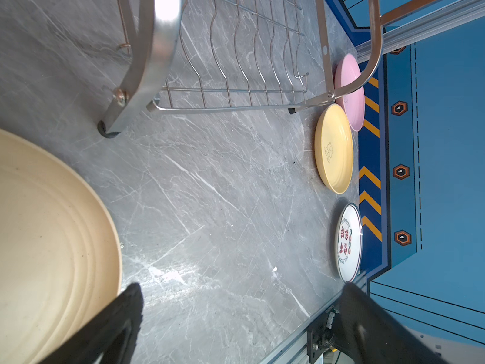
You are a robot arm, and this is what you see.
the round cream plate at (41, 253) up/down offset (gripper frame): 1.0 inches down
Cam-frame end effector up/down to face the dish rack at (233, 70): up
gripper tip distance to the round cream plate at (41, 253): 6.2 inches
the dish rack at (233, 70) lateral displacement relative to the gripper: 0.4 inches to the left
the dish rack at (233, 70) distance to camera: 11.3 inches
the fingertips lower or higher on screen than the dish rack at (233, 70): lower
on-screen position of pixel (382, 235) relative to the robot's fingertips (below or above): above
